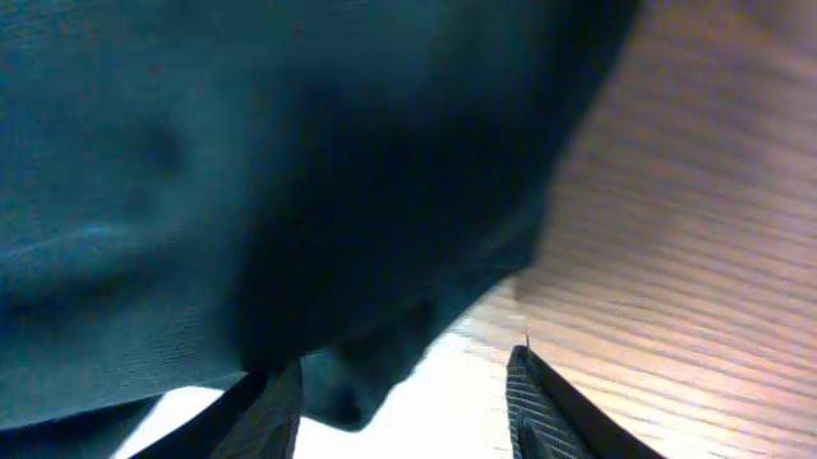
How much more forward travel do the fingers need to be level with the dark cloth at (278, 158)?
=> 0.020 m
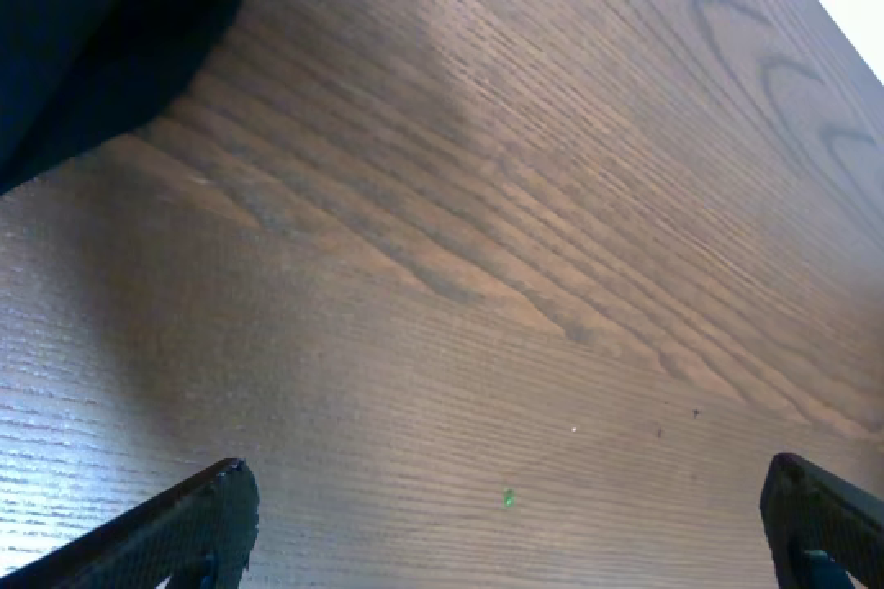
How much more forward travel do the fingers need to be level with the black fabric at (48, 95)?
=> 0.066 m
